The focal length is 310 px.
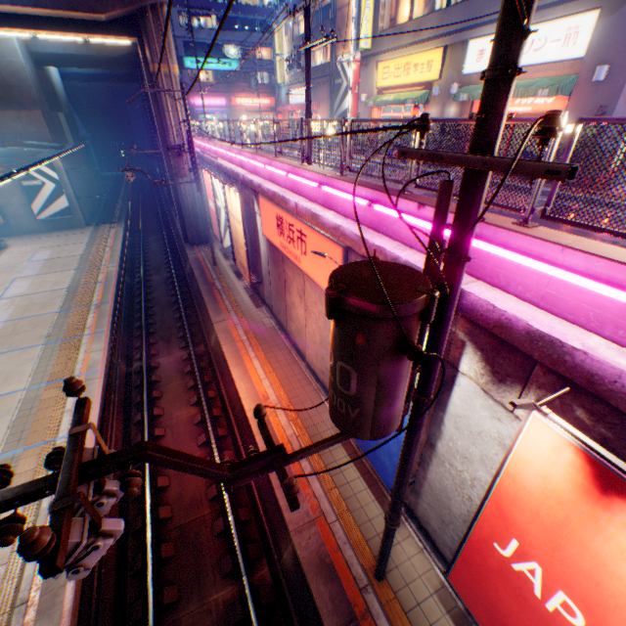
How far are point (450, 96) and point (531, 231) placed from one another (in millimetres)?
16503

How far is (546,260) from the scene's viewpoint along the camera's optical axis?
3814 mm

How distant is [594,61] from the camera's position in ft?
35.4

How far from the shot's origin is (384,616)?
6156 millimetres

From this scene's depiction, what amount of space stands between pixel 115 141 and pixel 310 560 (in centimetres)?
8271

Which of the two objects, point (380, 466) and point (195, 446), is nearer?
point (380, 466)

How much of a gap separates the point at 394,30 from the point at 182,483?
24932mm

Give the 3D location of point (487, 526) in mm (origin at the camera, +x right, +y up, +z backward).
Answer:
(2445, -2993, -4383)

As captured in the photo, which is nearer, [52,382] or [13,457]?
[13,457]

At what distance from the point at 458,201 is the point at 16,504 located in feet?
13.1

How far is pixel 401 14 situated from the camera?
18266 millimetres

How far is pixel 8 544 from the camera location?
196 centimetres

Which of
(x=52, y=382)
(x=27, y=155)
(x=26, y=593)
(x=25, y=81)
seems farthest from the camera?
(x=25, y=81)

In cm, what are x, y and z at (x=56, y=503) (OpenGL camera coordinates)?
(-164, -121, -199)

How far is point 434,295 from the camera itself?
2.39 metres

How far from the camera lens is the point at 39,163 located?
15547 mm

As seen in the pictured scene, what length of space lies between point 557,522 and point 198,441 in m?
10.3

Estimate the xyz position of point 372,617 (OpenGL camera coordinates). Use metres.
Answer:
(1.16, -5.99, -6.16)

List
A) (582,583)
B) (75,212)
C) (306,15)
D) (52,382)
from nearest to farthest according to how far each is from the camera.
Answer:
(582,583)
(306,15)
(52,382)
(75,212)

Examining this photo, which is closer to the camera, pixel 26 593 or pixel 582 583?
pixel 582 583

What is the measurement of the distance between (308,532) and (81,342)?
41.5 ft

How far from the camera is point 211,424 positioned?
11414 mm

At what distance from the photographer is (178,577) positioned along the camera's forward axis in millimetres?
7715
